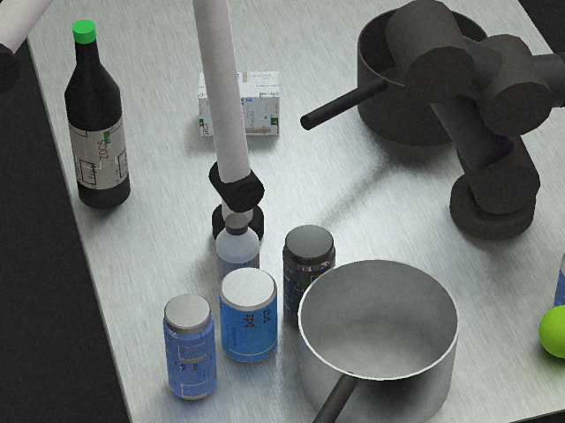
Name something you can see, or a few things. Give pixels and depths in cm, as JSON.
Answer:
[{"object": "bottle", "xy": [96, 125], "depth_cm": 199.5}, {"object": "pot", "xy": [377, 341], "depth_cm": 192.4}]

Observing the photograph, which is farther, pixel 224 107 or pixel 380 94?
pixel 380 94

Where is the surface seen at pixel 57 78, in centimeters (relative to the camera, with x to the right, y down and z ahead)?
(-35.6, -21.0, 231.7)

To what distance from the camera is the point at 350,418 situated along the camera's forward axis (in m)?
1.804

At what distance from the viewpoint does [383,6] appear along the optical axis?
244.6 cm

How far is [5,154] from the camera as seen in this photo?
3.418 meters

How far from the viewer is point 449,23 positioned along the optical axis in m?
1.842

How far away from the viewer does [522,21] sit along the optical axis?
7.925ft

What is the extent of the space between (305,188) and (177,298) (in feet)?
1.326

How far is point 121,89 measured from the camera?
2.298 metres

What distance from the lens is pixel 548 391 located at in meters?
1.869

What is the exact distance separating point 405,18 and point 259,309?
0.413 metres

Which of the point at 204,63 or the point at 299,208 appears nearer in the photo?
the point at 204,63

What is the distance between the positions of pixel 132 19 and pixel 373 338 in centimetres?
78.6

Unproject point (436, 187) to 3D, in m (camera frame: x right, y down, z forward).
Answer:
(0.225, -0.035, 2.137)

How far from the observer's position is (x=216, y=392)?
6.137 feet

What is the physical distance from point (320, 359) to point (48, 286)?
146.6 centimetres

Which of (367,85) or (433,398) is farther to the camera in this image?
(367,85)
